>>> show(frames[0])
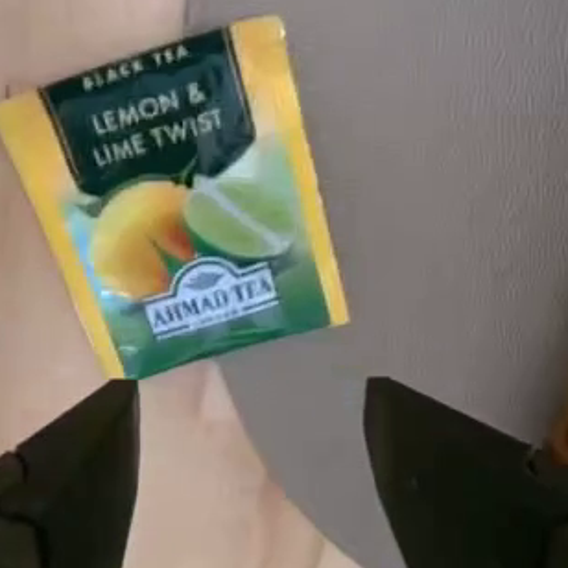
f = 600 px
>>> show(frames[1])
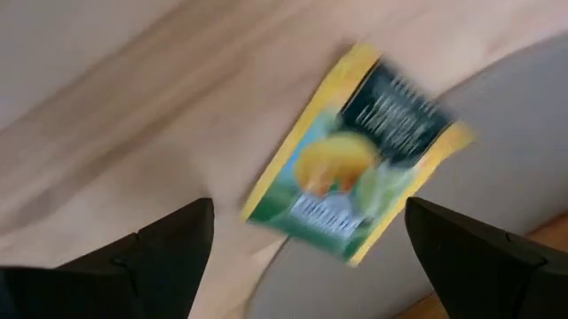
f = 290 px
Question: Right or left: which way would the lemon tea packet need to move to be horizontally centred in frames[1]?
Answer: Left

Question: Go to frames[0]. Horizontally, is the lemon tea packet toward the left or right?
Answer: Left

